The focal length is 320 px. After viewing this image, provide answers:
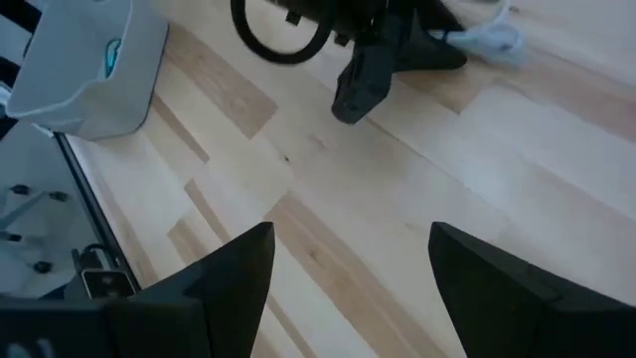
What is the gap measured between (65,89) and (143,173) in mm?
180

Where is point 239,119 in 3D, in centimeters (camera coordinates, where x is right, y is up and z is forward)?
(-9.1, 6.6, 35.1)

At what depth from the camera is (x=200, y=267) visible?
7.1cm

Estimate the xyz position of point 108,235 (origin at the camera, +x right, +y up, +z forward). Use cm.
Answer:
(-24.7, -6.3, 36.6)

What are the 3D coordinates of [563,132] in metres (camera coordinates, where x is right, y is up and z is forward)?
(0.174, 0.035, 0.229)

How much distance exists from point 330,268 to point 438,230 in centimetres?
17.6

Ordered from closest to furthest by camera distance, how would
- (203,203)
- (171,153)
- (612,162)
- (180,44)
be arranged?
1. (612,162)
2. (203,203)
3. (171,153)
4. (180,44)

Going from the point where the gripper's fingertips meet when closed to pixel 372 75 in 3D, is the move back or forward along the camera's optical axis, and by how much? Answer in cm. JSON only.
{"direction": "forward", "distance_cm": 11.3}

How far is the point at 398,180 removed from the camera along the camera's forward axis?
0.867 ft

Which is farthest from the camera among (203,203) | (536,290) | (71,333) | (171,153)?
(171,153)

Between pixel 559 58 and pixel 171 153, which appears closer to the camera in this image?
pixel 559 58

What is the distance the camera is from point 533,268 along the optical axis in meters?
0.071

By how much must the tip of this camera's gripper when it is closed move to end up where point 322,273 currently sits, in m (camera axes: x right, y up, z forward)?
(-0.011, -0.058, 0.154)

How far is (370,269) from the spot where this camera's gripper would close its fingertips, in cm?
15.2

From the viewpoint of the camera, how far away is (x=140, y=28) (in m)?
0.397

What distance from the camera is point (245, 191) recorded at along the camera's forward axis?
318 mm

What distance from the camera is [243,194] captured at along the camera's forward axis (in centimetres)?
31.8

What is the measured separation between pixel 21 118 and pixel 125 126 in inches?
4.34

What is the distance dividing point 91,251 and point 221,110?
0.694 ft

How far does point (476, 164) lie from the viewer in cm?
24.5

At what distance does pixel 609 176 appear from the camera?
211mm

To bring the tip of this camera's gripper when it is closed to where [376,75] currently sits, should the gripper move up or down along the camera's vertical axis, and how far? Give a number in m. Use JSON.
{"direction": "up", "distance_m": 0.092}

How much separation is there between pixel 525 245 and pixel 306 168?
183 mm

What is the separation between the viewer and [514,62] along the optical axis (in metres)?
0.259

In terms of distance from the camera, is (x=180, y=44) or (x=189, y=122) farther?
(x=180, y=44)

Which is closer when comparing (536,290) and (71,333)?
(71,333)

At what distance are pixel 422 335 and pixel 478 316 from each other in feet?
0.546
